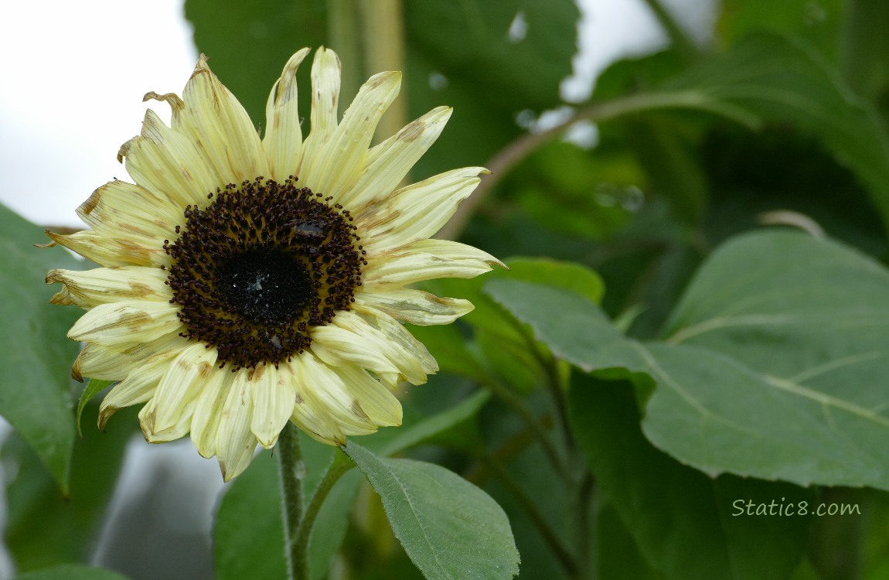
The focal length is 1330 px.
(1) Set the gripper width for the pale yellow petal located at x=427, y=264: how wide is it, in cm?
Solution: 1.1 cm
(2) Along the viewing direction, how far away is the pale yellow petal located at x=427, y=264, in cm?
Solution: 37.7 cm
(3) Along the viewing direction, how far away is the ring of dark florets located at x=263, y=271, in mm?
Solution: 401 mm
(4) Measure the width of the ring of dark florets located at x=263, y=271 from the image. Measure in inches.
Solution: 2.3 in
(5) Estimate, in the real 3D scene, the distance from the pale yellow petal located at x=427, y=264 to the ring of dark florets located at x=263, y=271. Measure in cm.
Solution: 5.6 cm
